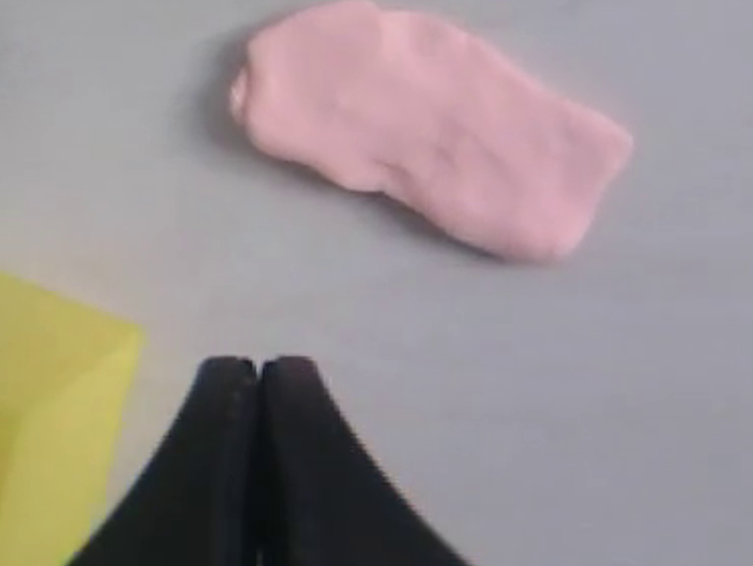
L/R of the clay seen at <395, 102> w.r.t. gripper:
right
the clay seen at <395, 102> approach depth from fingertips:
4 inches
